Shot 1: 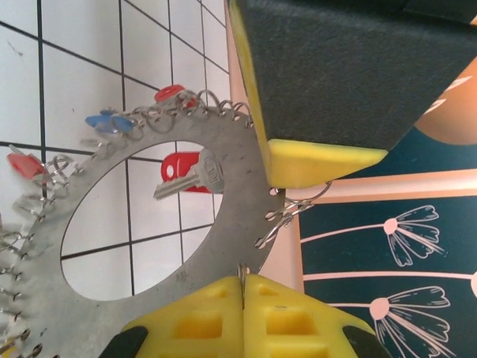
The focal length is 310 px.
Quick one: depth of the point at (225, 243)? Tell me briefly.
The point at (225, 243) sits 13.3 cm from the camera.
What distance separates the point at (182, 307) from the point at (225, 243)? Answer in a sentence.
The distance from the point at (182, 307) to the point at (225, 243) is 6.2 cm.
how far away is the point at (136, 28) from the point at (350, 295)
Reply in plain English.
Straight-line distance, the point at (350, 295) to the point at (136, 28): 56.5 cm.
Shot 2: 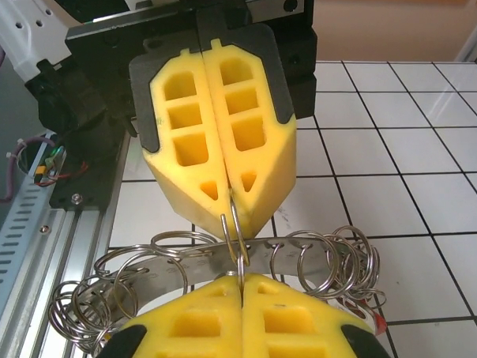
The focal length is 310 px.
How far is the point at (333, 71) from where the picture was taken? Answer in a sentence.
Relative to the camera, the point at (333, 71) sits at a depth of 62.3 cm.
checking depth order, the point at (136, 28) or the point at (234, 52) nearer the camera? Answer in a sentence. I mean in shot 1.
In the depth comparison of the point at (136, 28) and the point at (234, 52), the closer one is the point at (136, 28).
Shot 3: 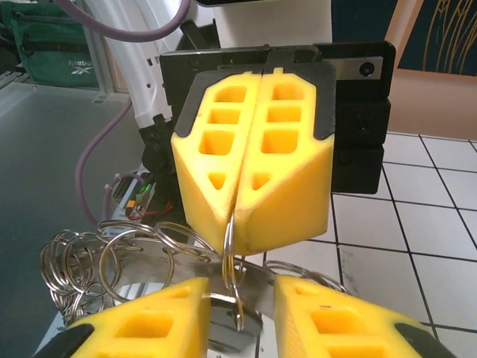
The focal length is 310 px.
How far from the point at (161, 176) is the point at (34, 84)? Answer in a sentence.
A straight line from the point at (34, 84) to the point at (161, 176) would be 56.1 cm long.
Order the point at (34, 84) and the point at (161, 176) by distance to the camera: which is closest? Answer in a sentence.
For the point at (34, 84) versus the point at (161, 176), closer to the camera is the point at (161, 176).
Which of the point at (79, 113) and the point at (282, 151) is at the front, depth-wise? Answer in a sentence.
From the camera's viewpoint, the closer of the point at (79, 113) and the point at (282, 151) is the point at (282, 151).
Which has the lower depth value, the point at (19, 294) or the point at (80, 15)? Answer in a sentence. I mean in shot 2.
Checking the point at (19, 294) against the point at (80, 15), the one with less depth is the point at (80, 15).
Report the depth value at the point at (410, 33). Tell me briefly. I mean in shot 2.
The scene depth at the point at (410, 33) is 67.0 cm.
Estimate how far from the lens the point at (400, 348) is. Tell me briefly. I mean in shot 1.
The point at (400, 348) sits 54.6 cm from the camera.
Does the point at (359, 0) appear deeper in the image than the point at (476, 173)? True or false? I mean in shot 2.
True
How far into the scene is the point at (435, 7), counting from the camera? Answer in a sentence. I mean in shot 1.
In camera coordinates, the point at (435, 7) has a depth of 6.5 cm.
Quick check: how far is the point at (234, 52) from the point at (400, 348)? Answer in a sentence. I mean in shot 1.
The point at (234, 52) and the point at (400, 348) are 66.1 cm apart.
